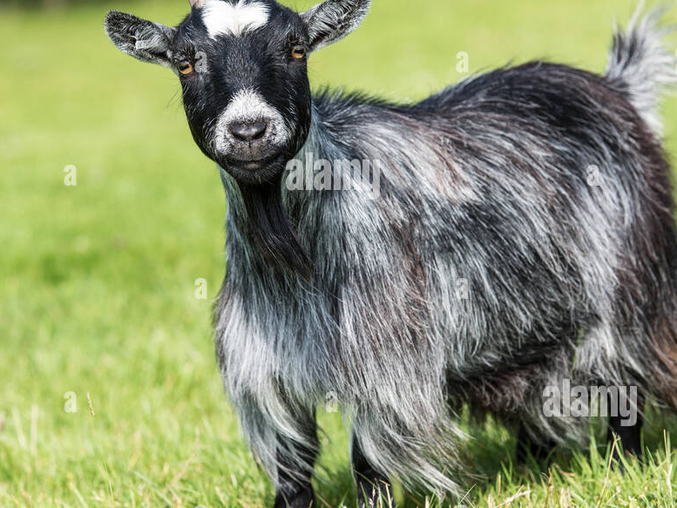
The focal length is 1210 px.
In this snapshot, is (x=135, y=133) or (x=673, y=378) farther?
(x=135, y=133)

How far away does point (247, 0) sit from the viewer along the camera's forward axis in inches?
143

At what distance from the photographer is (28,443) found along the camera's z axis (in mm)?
5083

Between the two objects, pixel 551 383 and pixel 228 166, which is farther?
pixel 551 383

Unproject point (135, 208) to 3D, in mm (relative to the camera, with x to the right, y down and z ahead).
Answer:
(-1433, -320, 8558)

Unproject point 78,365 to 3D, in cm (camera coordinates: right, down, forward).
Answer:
(-126, 54, 591)

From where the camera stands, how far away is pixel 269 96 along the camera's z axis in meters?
3.50

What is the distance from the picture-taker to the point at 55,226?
27.1ft

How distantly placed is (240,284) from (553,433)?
49.5 inches

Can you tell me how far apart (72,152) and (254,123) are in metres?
7.97

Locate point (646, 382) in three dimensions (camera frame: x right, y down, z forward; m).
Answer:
(1.13, 0.47, 4.46)

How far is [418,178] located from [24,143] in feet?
28.5

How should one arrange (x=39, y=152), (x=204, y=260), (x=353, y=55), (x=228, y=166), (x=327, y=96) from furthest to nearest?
(x=353, y=55) > (x=39, y=152) > (x=204, y=260) > (x=327, y=96) > (x=228, y=166)

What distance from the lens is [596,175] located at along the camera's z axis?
438 cm

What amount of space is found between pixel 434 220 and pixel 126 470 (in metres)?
1.60

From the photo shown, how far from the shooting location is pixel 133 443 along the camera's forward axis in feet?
16.2

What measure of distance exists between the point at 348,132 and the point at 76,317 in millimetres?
3033

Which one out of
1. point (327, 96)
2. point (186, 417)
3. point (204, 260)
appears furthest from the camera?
point (204, 260)

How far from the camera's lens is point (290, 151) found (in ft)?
11.7

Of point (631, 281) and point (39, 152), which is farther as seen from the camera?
point (39, 152)

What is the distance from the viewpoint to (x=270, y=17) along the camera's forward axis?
11.8 ft

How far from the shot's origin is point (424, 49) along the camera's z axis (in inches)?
535

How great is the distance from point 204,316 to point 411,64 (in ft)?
22.1
